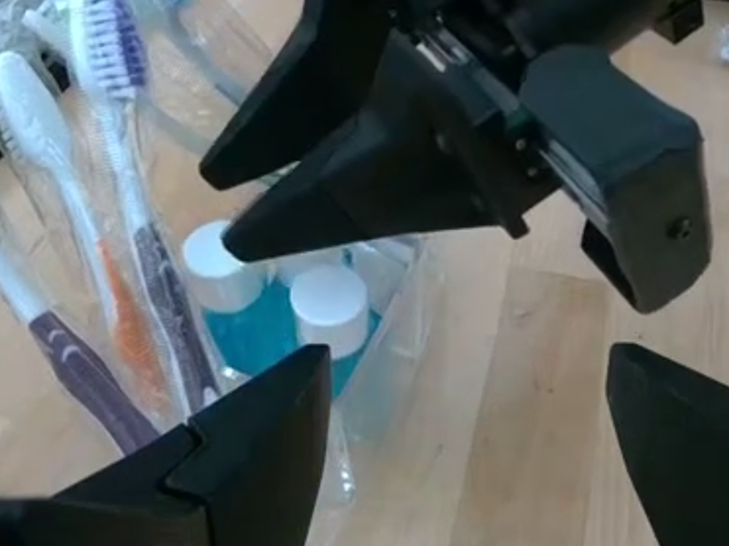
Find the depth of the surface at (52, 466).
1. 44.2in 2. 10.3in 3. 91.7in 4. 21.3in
2. 10.3in
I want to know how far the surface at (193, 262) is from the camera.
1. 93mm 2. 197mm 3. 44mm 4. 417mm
2. 197mm
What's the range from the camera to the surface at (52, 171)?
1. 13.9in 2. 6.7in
2. 6.7in
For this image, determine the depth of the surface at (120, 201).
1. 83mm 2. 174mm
2. 174mm
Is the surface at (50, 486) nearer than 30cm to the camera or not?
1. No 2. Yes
2. Yes
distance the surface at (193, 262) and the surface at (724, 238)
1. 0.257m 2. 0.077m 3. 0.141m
1. 0.257m
